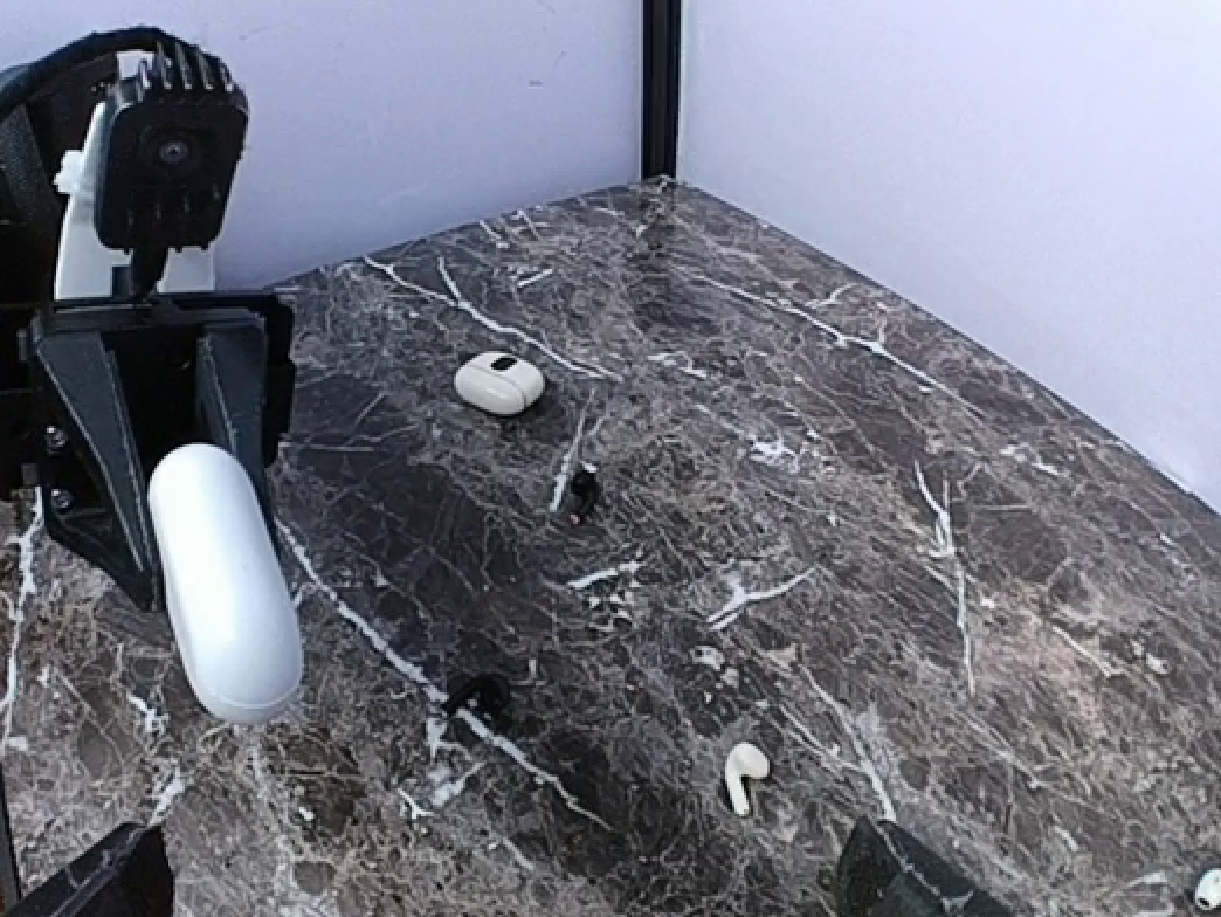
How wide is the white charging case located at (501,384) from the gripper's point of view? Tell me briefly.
It's about 0.053 metres across.
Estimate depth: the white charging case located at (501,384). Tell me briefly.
The camera is 0.491 metres from the white charging case located at (501,384).
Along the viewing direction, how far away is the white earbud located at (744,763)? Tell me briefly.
Roughly 0.305 metres.
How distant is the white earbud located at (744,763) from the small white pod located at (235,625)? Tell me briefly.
My estimate is 0.233 metres.
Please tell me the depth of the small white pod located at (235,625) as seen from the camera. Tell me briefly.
0.153 metres from the camera.
